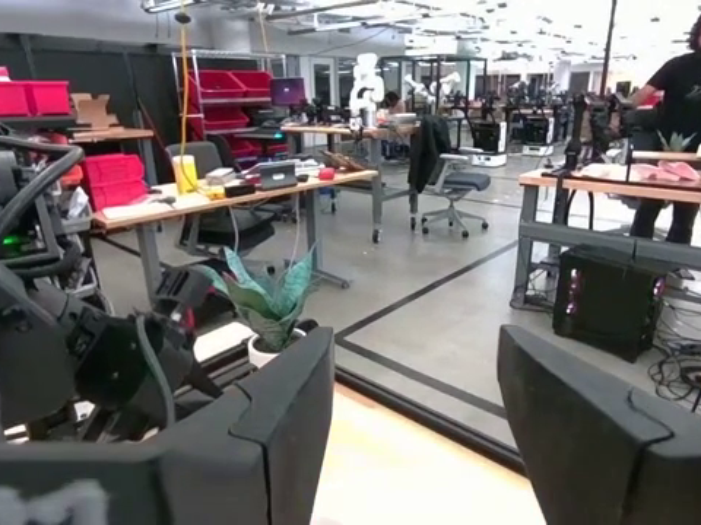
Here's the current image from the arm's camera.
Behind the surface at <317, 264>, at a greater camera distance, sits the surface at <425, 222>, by 3 ft.
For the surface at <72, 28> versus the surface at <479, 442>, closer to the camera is the surface at <479, 442>.
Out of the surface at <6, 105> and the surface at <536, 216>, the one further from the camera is the surface at <536, 216>.
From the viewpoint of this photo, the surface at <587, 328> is 8 ft away.
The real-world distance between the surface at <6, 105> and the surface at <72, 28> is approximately 10 ft.
